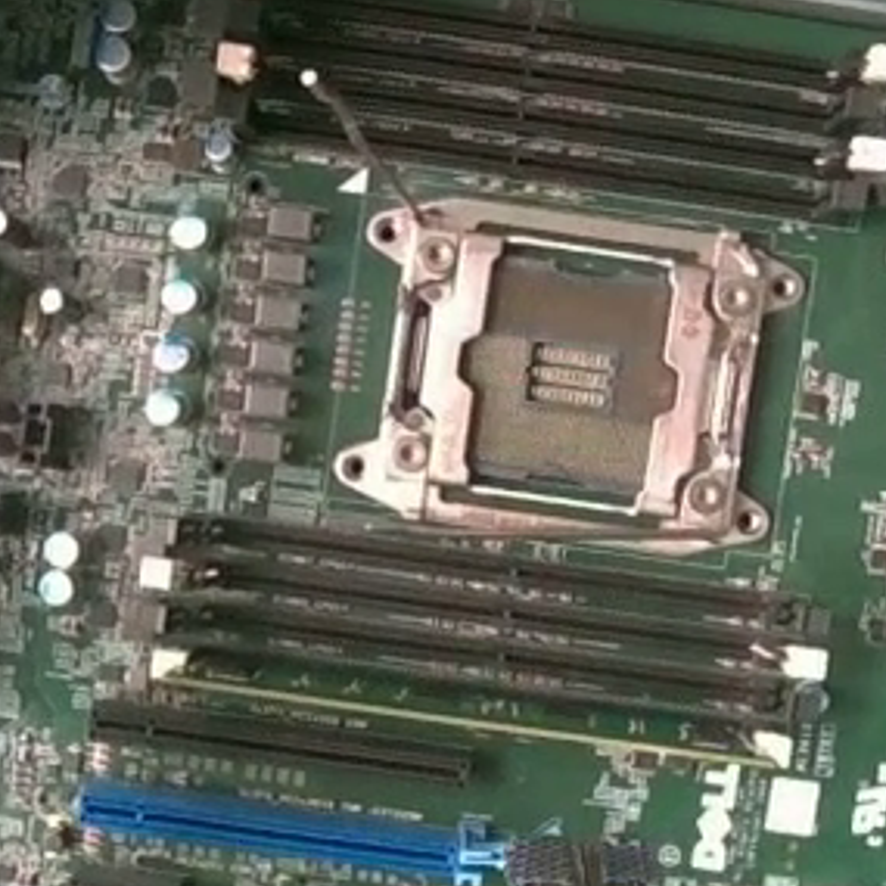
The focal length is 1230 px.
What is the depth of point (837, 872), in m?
0.300
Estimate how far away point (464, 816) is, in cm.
29.8
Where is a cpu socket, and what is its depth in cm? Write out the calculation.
Pixel: (570, 374)
Edges: (393, 355), (751, 399)
Size in pixels = √((751 - 393)² + (399 - 355)²) = 361 px
True size ≈ 8.5 cm
Depth = focal length · true size / size in pixels = 1230 · 8.5 / 361 = 29.0 cm
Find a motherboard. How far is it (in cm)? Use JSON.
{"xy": [498, 436], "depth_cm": 29.1}
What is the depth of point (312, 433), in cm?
29.4
